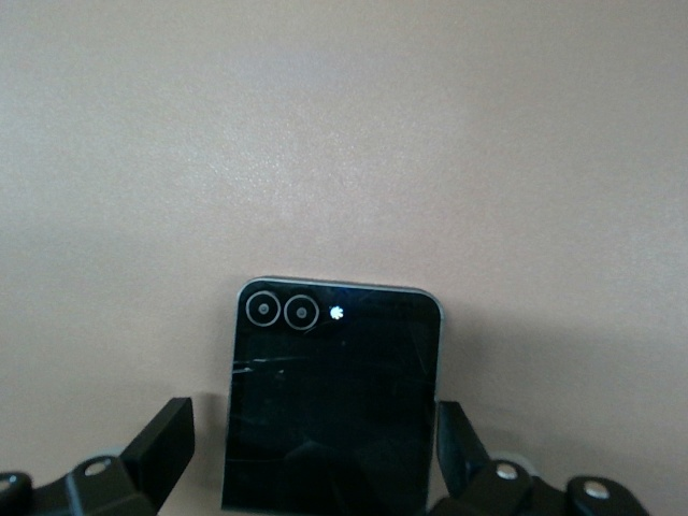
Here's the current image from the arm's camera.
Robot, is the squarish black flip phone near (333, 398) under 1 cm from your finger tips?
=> No
